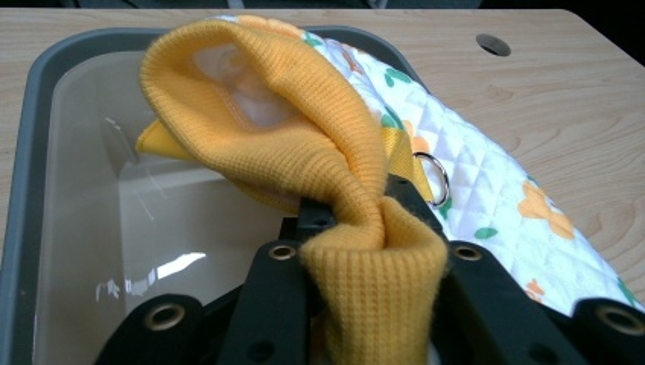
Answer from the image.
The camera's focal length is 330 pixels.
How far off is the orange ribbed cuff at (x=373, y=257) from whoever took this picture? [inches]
2.5 in

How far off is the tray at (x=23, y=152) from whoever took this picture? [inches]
4.9 in

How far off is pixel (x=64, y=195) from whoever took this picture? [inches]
5.5 in

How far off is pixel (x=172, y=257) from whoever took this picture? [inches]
7.8 in

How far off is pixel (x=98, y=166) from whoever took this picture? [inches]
7.4 in

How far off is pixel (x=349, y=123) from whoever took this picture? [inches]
3.7 in

